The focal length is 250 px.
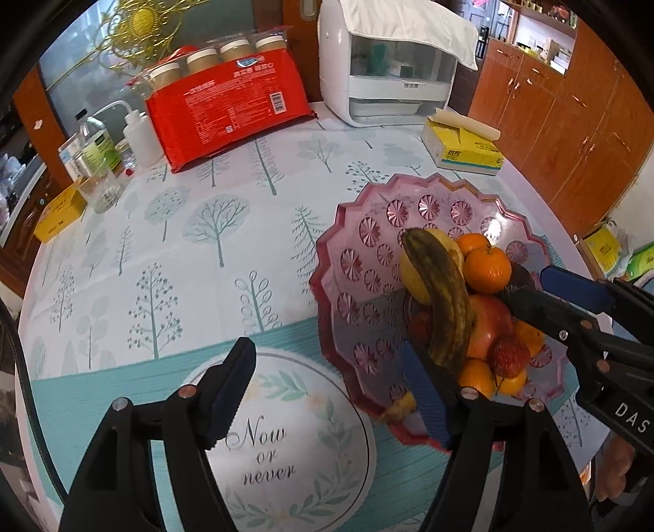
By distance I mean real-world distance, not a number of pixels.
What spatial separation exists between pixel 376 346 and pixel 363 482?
12.9 centimetres

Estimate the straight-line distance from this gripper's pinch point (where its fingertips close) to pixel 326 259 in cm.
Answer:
8.4

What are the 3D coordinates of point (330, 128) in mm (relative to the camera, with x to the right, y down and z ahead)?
(10, -282, 417)

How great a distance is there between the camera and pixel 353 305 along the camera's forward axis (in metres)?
0.206

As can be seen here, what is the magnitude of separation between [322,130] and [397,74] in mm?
182

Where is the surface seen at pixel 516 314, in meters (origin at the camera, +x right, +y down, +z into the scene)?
(0.102, 0.020, 0.104)

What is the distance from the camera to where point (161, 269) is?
0.885 feet

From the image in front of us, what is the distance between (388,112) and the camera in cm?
40.2

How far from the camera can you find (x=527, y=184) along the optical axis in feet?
1.206

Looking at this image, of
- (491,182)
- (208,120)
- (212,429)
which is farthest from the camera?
(491,182)

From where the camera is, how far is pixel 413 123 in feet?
1.430

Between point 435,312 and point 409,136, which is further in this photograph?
point 409,136

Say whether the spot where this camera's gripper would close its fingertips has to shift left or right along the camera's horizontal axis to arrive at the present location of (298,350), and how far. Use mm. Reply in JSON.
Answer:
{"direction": "left", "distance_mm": 25}

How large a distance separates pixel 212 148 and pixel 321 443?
17.45 inches

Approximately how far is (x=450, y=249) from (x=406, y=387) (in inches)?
4.99

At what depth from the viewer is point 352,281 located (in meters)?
0.217

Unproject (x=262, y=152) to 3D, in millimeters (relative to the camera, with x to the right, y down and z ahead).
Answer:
(-107, -212, 381)

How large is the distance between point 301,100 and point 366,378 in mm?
466

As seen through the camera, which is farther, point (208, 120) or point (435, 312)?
point (208, 120)

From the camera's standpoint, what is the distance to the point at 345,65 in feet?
0.980

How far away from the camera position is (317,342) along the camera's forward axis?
0.757 ft

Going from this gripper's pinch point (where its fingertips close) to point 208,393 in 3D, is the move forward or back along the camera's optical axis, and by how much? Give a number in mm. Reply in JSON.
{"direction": "back", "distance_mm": 56}

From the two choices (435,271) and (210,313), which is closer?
(435,271)

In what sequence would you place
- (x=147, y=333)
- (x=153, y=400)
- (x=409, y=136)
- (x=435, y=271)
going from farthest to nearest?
(x=409, y=136) > (x=147, y=333) > (x=153, y=400) > (x=435, y=271)

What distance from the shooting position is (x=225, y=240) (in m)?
0.289

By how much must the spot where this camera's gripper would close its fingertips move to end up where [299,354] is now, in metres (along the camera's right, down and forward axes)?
(-0.024, 0.037, 0.095)

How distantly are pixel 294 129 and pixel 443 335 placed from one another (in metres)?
0.433
